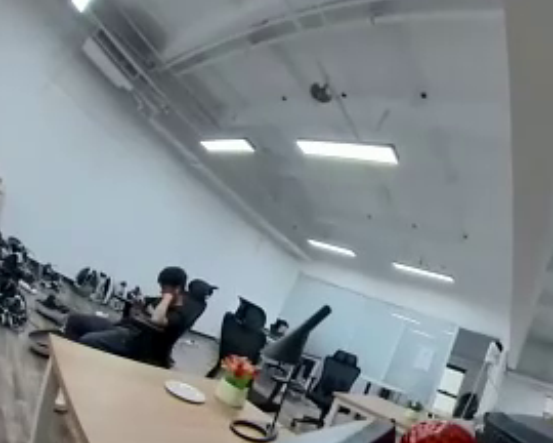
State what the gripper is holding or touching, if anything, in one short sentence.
No gripper can be clearly made out, and nothing is plainly being held or touched.
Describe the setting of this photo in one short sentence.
It is an office-like room with white walls, wooden-topped tables, black chairs and bright ceiling lights.
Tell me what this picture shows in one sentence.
A tilted view of an office shows a person in dark clothes leaning back in a chair, a table with a white plate, a potted plant with orange-red flowers and a black lamp, and more chairs and a glass partition behind.
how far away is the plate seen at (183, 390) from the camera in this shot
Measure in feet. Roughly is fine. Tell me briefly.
Around 4 feet.
